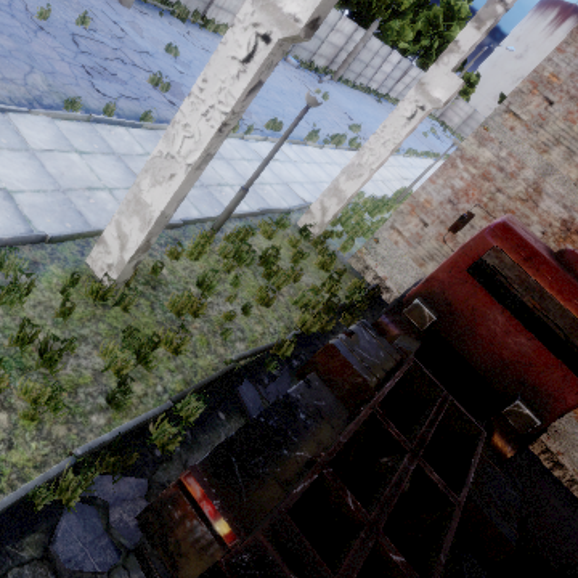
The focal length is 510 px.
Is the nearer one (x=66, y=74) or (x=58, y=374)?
(x=58, y=374)

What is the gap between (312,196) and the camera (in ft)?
50.8

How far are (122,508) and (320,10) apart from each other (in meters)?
5.40

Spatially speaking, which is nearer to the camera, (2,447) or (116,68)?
(2,447)

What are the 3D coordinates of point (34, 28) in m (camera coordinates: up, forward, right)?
(6.41, 11.50, -6.24)

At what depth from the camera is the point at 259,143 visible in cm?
1601

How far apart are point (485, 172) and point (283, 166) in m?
6.22

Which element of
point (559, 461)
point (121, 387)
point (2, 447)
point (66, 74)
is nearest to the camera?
point (2, 447)

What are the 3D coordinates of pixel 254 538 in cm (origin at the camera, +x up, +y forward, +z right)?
(-187, 400, -29)

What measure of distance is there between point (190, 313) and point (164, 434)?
242 centimetres

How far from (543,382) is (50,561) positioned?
7296mm

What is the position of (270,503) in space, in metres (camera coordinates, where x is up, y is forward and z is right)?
(-1.82, 4.54, -0.19)

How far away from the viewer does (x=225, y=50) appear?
5564 mm

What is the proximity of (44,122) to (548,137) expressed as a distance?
10.1m

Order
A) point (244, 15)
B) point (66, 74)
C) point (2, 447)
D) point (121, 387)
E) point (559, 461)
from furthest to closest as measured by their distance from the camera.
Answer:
point (559, 461)
point (66, 74)
point (121, 387)
point (244, 15)
point (2, 447)

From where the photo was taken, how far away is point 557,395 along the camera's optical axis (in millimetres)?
8508

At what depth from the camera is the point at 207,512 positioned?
421 centimetres

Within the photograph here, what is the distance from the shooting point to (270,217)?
455 inches

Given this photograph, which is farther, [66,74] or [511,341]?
[66,74]

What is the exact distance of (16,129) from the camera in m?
8.24

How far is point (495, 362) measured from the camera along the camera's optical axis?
29.0ft

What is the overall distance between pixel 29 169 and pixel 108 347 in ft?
12.1

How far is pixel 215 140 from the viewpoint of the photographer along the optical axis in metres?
5.97
